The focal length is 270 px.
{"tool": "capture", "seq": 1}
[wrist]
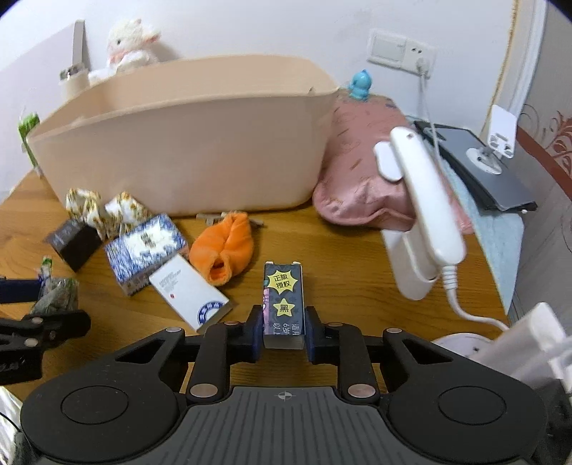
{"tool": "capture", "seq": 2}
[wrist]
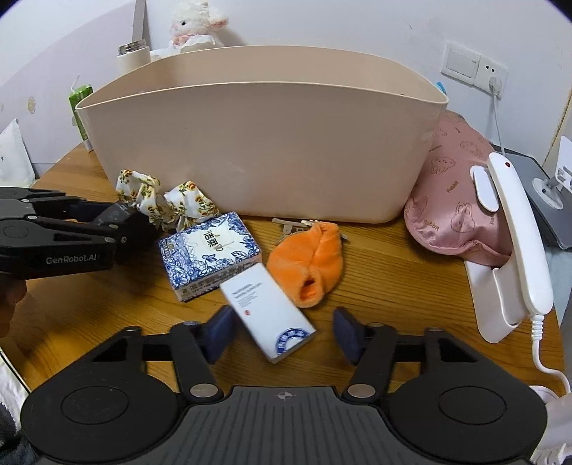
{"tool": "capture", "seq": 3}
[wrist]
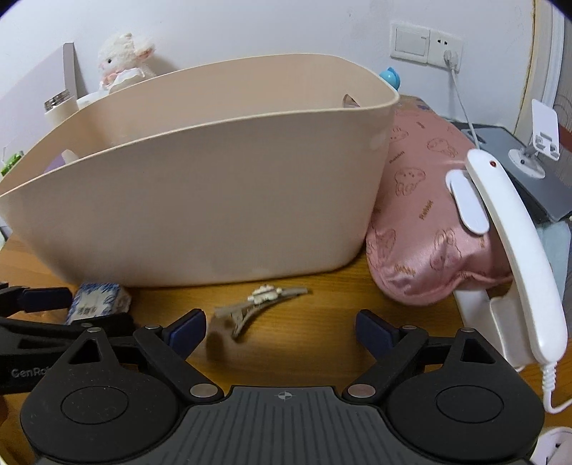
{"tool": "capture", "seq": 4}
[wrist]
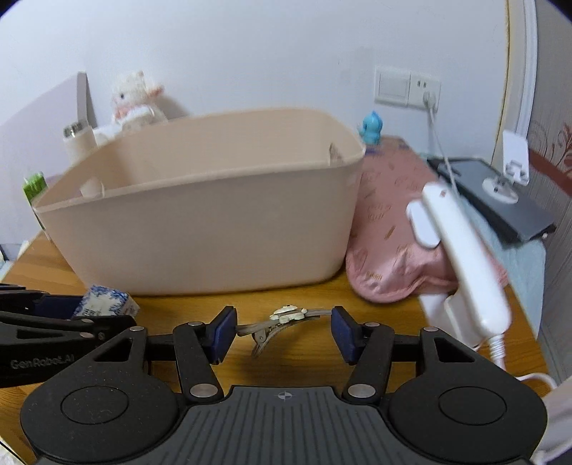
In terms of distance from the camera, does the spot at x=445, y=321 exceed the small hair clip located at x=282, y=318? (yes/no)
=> yes
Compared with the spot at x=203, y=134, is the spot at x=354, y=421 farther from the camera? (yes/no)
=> no
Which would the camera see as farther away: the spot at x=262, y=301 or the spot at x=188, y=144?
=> the spot at x=188, y=144
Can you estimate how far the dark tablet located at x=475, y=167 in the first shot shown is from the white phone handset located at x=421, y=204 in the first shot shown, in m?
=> 0.434 metres
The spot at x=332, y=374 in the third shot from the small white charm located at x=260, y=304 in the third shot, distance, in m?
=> 0.062 metres
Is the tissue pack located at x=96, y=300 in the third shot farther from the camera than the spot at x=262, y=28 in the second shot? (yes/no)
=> no
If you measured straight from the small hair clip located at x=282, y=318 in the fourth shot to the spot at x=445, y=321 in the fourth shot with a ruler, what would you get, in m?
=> 0.126 metres
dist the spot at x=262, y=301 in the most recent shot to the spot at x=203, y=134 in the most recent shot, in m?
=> 0.228 metres
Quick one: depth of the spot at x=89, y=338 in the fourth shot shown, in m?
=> 0.099 metres
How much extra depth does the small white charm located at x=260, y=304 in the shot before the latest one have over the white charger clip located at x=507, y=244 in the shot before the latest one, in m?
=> 0.060 metres
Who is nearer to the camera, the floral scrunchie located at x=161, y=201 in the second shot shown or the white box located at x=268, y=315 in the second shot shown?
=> the white box
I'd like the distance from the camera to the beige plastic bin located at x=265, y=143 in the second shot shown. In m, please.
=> 0.159 metres
